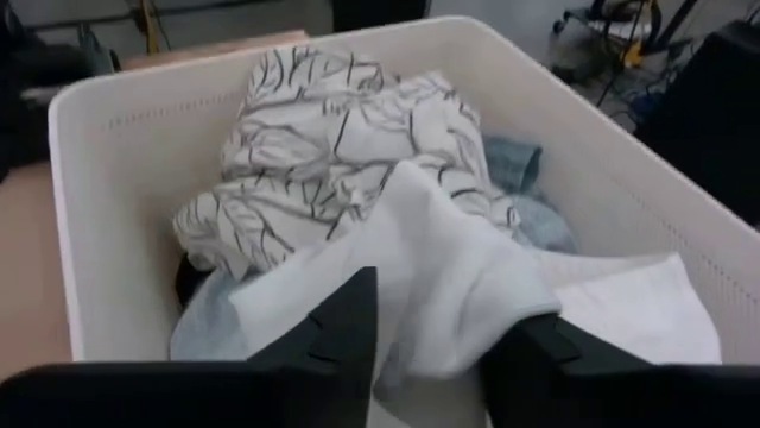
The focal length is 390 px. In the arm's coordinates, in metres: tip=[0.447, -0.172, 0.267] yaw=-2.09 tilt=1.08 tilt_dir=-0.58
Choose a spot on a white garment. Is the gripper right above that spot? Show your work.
White garment: pixel (439, 285)
Where the gripper would land: (423, 282)
Offset right in the image ~ 0.003 m
Offset up in the image ~ -0.007 m
Image right, in the arm's axes = (cos(yaw), sin(yaw)) = (cos(-2.09), sin(-2.09)) = (-0.496, -0.868)
Image up, in the arm's axes = (-sin(yaw), cos(yaw)) = (0.868, -0.496)
Move = offset right * image right + offset up * image up = 0.003 * (-0.496, -0.868) + (-0.007) * (0.868, -0.496) = (-0.008, 0.001) m
New position = tip + move = (0.447, -0.172) + (-0.008, 0.001) = (0.439, -0.171) m
Length of the move = sqrt((-0.008)**2 + 0.001**2) = 0.008 m
Lined up (within 0.02 m)? 0.008 < 0.02, so yes
